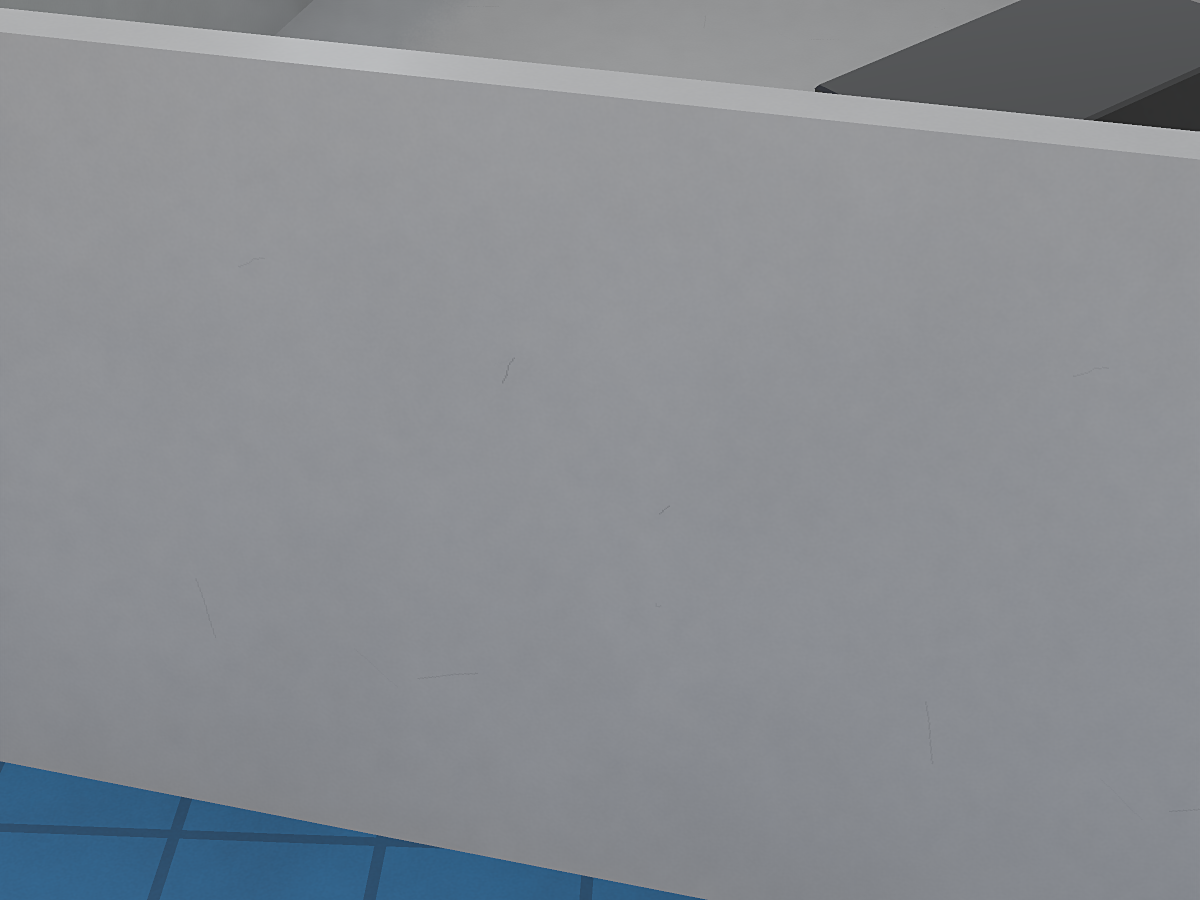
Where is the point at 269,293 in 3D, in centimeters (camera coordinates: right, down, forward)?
(-5.8, -2.7, 33.8)

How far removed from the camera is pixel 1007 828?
0.360m

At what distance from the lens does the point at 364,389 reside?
0.344m

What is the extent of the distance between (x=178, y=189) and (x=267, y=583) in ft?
0.272

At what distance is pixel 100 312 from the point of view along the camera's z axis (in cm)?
35.0

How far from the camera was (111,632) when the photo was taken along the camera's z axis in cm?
39.4

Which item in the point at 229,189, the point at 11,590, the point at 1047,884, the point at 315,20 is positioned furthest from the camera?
the point at 315,20

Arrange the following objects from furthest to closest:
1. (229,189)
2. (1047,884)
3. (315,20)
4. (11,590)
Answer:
(315,20) → (11,590) → (1047,884) → (229,189)

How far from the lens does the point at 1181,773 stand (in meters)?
0.343

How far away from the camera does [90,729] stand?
411mm

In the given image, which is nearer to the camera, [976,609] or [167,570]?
[976,609]

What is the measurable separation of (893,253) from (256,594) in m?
0.147

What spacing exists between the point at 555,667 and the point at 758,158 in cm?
11.4

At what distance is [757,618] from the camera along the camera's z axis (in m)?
0.349

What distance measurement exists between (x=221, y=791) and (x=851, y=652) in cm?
14.5

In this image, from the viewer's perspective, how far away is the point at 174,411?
35.8 cm

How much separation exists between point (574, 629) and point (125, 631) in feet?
0.316

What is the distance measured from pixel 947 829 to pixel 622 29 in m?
0.486

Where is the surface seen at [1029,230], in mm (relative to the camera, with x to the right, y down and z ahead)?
(65, -33, 295)

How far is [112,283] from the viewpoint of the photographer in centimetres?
34.6

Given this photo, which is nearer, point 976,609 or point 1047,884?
point 976,609

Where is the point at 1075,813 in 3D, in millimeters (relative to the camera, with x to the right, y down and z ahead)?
(87, 66, 354)

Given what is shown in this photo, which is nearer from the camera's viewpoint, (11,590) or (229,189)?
(229,189)
